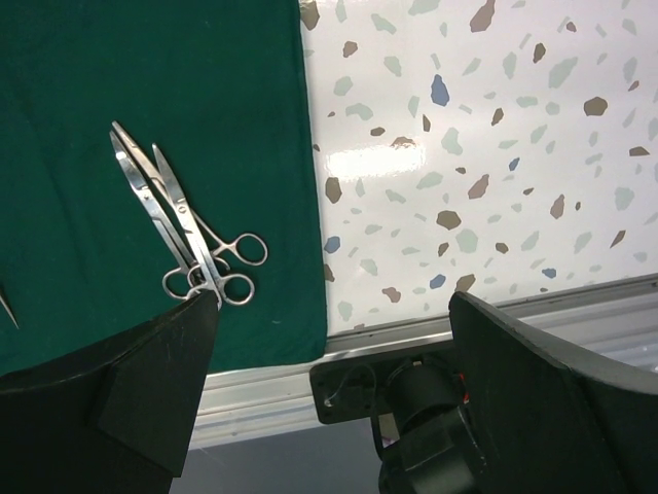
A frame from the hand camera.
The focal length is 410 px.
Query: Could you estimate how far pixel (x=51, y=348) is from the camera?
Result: 332 mm
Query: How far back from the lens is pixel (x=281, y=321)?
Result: 348 mm
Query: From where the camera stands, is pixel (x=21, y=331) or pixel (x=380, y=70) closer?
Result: pixel (x=380, y=70)
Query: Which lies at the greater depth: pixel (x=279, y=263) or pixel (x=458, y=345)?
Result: pixel (x=279, y=263)
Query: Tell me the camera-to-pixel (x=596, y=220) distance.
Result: 345 mm
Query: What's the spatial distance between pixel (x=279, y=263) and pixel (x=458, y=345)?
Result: 206 mm
